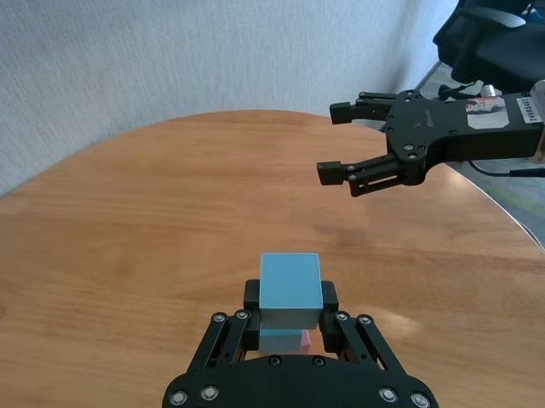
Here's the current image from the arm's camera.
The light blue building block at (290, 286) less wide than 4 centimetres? Yes.
